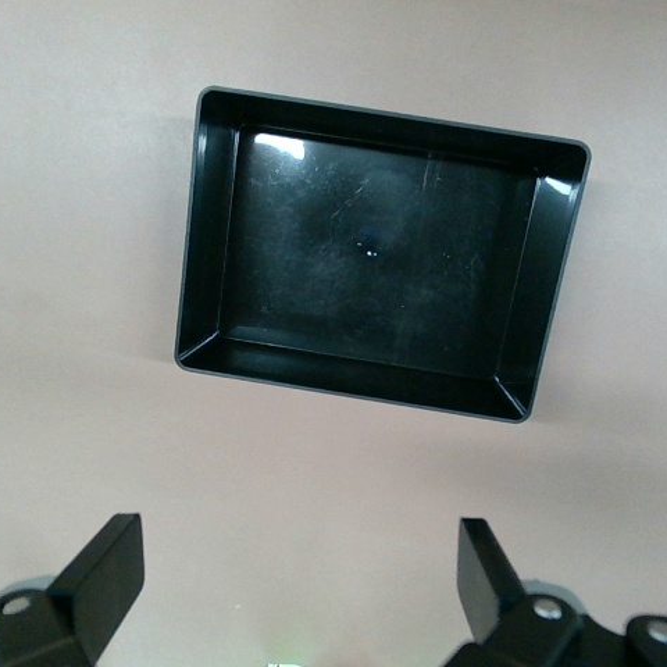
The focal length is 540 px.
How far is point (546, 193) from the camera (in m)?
0.506
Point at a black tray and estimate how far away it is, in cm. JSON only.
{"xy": [375, 253], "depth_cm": 55.1}
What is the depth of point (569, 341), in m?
0.558
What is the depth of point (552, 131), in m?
0.519
